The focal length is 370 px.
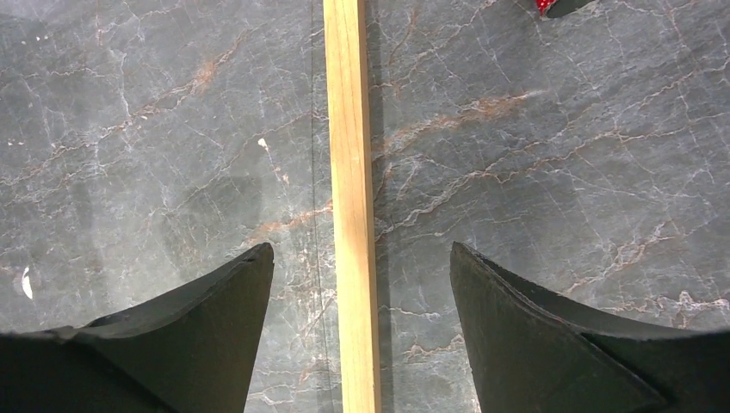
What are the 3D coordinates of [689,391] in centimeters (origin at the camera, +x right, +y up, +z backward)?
(3.9, -2.2, -4.4)

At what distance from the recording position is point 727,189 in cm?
15.8

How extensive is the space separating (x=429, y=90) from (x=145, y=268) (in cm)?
20.8

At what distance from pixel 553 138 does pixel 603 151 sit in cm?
2.2

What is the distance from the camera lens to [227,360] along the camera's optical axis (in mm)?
101

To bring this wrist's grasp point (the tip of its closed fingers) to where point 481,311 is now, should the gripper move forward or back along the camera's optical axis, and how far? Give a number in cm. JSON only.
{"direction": "back", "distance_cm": 4.0}

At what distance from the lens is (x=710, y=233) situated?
161 millimetres

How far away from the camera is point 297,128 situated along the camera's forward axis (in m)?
0.21

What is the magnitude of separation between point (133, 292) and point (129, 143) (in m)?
0.10

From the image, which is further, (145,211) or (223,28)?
(145,211)

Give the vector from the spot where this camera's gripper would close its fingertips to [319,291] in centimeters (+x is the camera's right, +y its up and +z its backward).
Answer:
(-2.3, -3.0, -6.1)

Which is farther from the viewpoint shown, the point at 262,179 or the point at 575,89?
the point at 262,179

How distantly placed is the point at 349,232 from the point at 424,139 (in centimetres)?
6.2

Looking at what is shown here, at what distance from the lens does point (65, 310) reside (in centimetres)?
26.3

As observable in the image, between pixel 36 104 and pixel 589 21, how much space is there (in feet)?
1.12

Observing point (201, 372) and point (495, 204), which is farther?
point (495, 204)

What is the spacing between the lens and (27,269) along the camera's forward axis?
0.27 m

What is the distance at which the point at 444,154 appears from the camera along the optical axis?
0.19 meters

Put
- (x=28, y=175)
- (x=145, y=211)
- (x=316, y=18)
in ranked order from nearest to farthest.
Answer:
1. (x=316, y=18)
2. (x=145, y=211)
3. (x=28, y=175)

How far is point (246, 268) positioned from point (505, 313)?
7.6 centimetres

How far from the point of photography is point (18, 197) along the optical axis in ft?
0.87

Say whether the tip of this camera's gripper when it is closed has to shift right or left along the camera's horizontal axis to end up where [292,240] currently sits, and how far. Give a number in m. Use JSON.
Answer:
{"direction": "left", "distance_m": 0.039}

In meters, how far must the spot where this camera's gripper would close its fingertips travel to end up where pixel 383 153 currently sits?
0.07

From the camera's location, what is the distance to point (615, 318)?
7.5cm

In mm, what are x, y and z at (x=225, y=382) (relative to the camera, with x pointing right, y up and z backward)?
(-37, -47, -99)

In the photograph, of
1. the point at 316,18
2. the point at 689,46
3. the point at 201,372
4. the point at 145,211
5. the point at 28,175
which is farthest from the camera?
the point at 28,175

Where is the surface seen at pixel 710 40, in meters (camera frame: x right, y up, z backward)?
(0.147, 0.071, -0.156)
